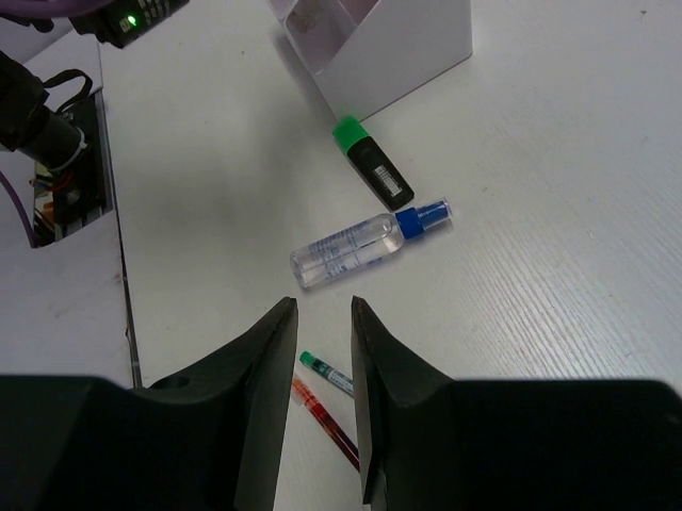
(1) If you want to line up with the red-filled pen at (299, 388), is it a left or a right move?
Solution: left
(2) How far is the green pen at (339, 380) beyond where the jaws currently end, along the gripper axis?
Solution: 4.5 cm
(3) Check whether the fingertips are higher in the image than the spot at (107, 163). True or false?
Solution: false
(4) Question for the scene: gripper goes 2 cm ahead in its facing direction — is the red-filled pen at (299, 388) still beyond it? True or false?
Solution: true
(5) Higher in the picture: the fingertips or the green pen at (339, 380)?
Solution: the fingertips
